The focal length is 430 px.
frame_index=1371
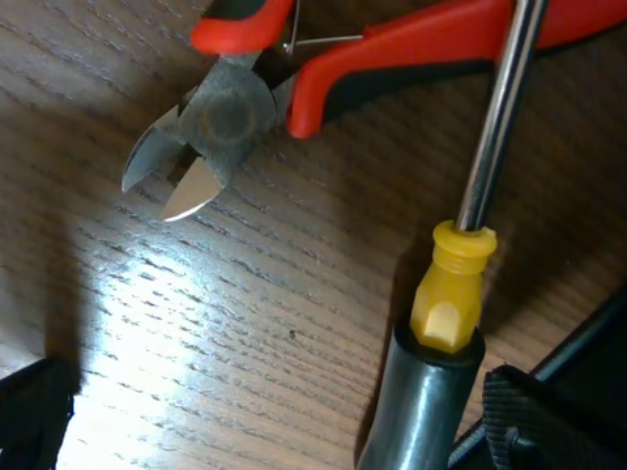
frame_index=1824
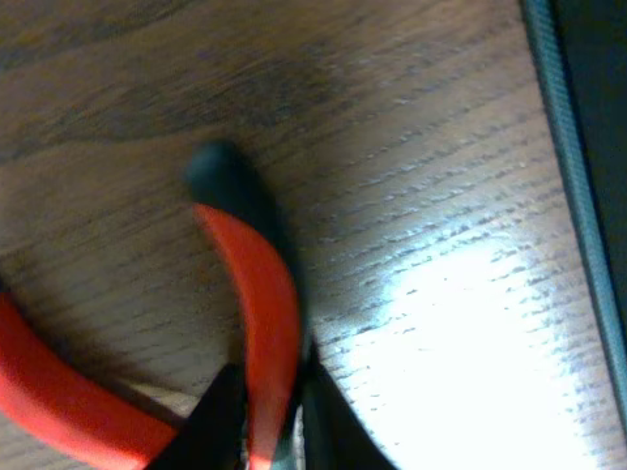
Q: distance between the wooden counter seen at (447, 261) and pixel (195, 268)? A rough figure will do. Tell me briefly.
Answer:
The distance is about 5 centimeters.
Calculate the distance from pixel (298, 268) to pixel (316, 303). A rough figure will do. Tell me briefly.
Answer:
1 centimeter
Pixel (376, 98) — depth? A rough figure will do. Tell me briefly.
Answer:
Pixel (376, 98) sits about 8 centimeters away.
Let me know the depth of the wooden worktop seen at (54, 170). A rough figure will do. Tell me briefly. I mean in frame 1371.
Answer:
7 centimeters or so.
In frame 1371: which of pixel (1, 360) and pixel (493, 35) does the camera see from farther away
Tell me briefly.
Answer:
Pixel (1, 360) is deeper.
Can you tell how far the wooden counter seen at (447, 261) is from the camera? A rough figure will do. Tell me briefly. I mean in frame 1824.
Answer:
That's 9 centimeters.
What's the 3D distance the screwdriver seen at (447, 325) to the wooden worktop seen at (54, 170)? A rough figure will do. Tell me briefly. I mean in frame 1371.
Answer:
8 centimeters
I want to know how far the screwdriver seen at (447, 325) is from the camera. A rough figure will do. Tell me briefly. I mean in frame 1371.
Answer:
Its depth is about 8 centimeters.
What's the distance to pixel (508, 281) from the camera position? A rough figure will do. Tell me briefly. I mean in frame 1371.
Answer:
Its depth is about 10 centimeters.
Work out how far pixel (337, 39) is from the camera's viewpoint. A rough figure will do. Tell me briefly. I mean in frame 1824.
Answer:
The depth is 7 centimeters.
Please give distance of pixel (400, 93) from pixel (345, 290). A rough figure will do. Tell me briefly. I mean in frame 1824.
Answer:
My estimate is 4 centimeters.
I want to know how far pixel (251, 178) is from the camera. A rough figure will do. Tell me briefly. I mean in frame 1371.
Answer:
Approximately 8 centimeters.
